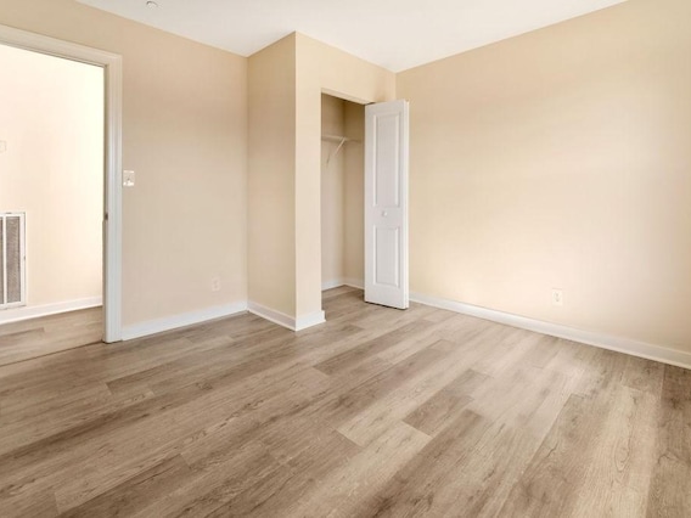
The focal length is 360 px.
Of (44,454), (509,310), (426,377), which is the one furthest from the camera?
(509,310)

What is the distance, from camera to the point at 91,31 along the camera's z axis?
2654 millimetres

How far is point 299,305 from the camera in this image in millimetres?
3163

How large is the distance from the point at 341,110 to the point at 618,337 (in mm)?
3960

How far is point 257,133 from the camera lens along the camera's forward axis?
137 inches

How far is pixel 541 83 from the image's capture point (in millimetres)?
2876

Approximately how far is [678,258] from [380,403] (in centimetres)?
225

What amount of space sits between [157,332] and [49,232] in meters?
1.66

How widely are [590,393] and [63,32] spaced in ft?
13.7

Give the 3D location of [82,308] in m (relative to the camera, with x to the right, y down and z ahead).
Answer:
(-2.74, 0.51, 3.81)

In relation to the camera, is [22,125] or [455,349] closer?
[455,349]

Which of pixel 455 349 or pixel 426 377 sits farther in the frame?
pixel 455 349

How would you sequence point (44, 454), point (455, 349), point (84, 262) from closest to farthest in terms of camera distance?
1. point (44, 454)
2. point (455, 349)
3. point (84, 262)

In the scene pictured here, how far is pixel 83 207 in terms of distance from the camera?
3.82 meters

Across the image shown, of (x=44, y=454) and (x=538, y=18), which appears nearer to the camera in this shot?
(x=44, y=454)

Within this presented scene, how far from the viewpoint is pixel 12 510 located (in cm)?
130

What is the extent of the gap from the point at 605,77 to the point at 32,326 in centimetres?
514

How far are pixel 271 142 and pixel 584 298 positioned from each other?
117 inches

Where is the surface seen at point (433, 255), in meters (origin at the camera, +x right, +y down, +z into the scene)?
(0.95, -0.03, 3.78)

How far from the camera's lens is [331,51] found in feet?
10.7

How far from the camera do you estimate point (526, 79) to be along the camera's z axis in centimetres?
296

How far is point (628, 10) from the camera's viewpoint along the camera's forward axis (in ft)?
8.03

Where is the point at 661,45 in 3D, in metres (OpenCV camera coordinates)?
(2.14, -1.45, 2.33)
